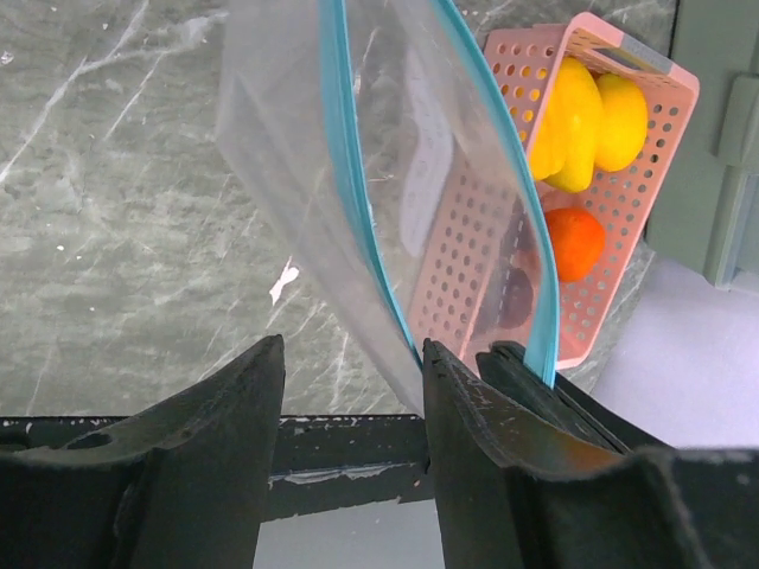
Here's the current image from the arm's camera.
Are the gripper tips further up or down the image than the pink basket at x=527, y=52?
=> down
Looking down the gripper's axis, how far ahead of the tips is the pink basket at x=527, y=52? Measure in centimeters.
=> 28.7
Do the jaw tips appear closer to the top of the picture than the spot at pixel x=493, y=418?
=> yes
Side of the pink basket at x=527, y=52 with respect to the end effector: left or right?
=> right
